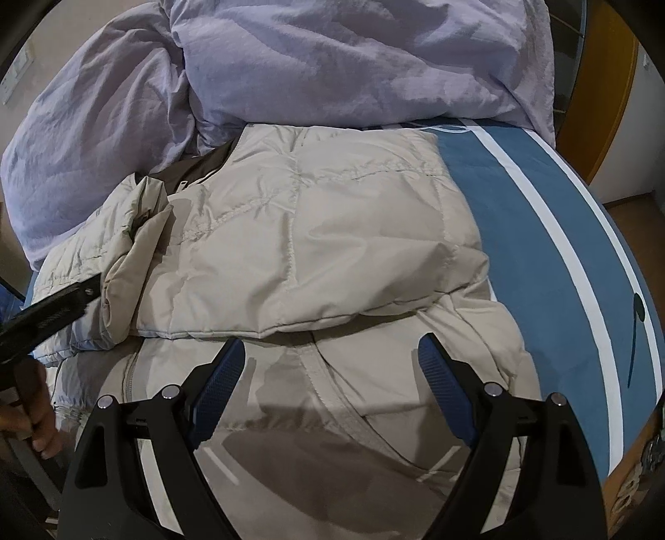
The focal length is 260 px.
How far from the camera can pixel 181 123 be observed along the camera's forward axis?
286 mm

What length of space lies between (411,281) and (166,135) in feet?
1.290

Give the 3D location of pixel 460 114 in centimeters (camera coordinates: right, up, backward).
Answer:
(18.4, 22.2, -28.2)

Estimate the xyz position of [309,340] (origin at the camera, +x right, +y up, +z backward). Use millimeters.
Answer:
(-13, -40, -144)

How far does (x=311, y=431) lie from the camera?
0.356 feet

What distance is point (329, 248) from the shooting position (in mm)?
131

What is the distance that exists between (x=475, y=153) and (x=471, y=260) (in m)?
0.211

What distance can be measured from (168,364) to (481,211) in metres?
0.291

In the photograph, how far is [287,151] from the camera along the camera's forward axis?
25.9 centimetres

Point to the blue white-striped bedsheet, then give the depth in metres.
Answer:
(519, 215), 0.208 metres

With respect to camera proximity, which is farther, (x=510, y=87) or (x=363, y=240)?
(x=510, y=87)

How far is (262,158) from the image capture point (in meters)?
0.232

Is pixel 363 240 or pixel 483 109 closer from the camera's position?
pixel 363 240

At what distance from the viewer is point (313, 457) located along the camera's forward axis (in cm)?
10.0

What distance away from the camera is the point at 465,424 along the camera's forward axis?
6.1cm

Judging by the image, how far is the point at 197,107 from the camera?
10.96 inches

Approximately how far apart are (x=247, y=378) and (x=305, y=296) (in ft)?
0.193

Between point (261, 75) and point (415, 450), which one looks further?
point (261, 75)
